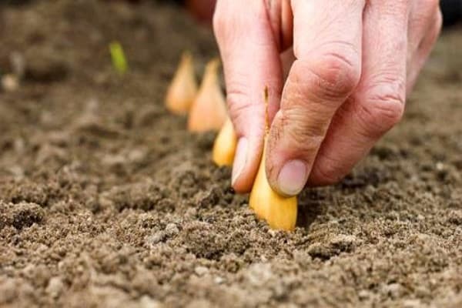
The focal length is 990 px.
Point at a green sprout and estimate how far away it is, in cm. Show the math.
Position in the image: (118, 58)
Opposite edges: (113, 41), (123, 74)
Size in pixels = √((123 - 113)² + (74 - 41)²) = 34 px
Real size ≈ 1.8 cm
Distance from the camera = focal length × real size / size in pixels = 990 × 1.8 / 34 = 52.4 cm
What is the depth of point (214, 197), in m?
0.359
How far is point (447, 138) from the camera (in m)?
0.443
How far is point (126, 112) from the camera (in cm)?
48.0
